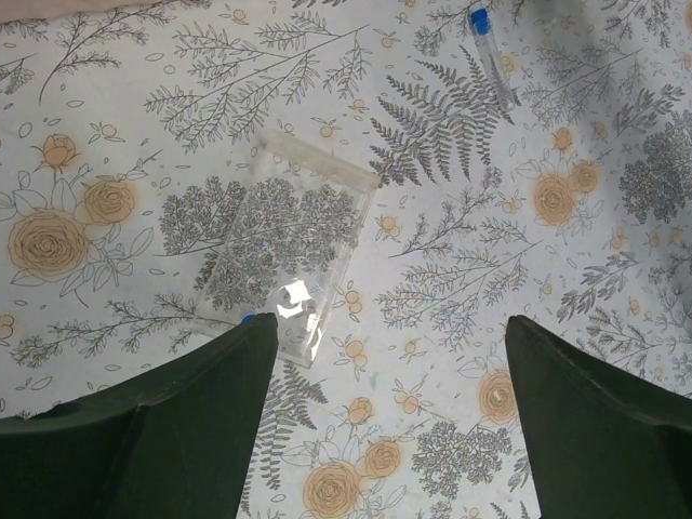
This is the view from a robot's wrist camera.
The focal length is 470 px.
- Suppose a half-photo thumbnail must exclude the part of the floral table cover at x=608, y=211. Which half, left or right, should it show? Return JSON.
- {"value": "left"}
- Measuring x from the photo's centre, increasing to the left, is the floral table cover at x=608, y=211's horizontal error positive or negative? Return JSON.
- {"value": "negative"}
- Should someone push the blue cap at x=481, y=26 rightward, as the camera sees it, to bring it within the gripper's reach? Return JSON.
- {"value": "no"}
